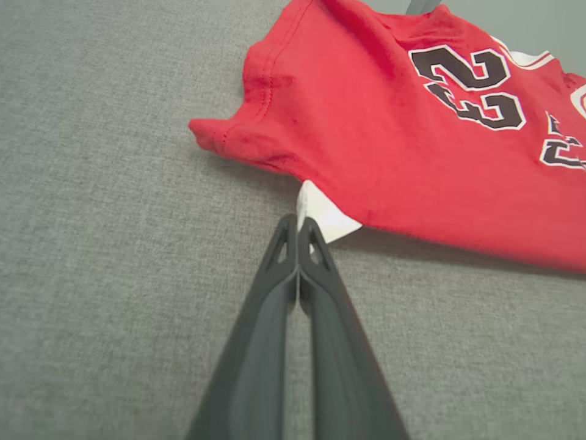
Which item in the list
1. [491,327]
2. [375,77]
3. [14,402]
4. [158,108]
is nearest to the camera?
[14,402]

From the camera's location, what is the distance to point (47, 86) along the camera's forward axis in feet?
0.473

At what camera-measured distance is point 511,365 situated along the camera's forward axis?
0.413ft

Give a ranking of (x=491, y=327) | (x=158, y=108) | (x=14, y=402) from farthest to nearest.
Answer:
(x=158, y=108)
(x=491, y=327)
(x=14, y=402)

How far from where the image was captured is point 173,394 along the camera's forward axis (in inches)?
3.80

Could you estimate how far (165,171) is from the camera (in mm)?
133

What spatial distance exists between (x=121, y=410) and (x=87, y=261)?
0.052m

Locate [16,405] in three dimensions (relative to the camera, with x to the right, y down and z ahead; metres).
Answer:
(-0.083, 0.056, 0.086)

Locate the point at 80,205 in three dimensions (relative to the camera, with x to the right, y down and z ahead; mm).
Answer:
(-85, -6, 117)

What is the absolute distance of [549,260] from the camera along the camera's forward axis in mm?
151

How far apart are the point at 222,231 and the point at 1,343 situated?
0.081m

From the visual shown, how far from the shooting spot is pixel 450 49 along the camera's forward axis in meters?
0.248

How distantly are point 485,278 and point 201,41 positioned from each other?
21.9 centimetres

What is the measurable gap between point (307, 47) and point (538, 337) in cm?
20.8

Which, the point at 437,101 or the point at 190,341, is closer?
the point at 190,341

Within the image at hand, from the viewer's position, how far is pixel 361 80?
20.0cm

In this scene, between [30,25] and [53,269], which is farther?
[30,25]

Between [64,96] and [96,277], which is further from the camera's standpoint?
[64,96]

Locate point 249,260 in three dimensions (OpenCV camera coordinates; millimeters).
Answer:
(-17, 16, 122)

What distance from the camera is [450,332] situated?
0.413ft

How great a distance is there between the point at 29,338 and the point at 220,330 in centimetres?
6.1

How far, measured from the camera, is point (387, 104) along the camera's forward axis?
0.195 metres

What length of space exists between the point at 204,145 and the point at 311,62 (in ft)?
0.326
